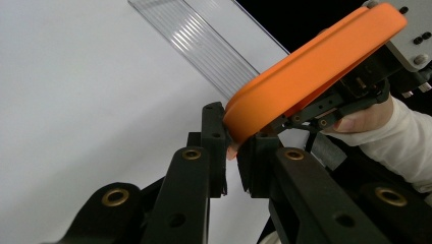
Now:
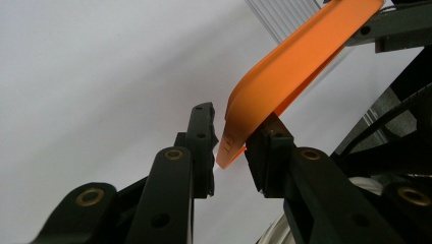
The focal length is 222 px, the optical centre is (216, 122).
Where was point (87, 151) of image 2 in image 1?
[39, 208]
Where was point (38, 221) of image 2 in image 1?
out of view
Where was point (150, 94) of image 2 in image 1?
[111, 143]
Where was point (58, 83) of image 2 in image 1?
[10, 139]
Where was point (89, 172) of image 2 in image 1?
[39, 231]
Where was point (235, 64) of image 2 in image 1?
[189, 113]
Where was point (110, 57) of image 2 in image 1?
[70, 112]
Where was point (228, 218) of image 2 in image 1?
out of view
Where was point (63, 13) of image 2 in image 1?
[23, 77]
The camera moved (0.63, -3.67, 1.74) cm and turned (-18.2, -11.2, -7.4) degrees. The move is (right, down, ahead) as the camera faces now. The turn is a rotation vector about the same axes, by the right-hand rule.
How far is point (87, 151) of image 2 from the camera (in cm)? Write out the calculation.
Same point in image 1: (39, 208)
Lens distortion: small
Corrected for the turn = (39, 208) rotated by (18.2, 11.2, 7.4) degrees = (104, 111)
Shift in y = 111 − 151 = -40 px
Pixels from centre = 111 − 122 = -11 px
Depth = (focal length × move down − pixels from centre × move ahead) ÷ shift = (222 × (-3.67) − (-11) × 1.74) ÷ (-40) = (-814.74 − (-19.14)) ÷ (-40) = -795.6 ÷ (-40) = 19.9 cm
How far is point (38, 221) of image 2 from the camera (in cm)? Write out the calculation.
Same point in image 1: out of view, so can't triangulate
Estimated depth ≈ 18.2 cm
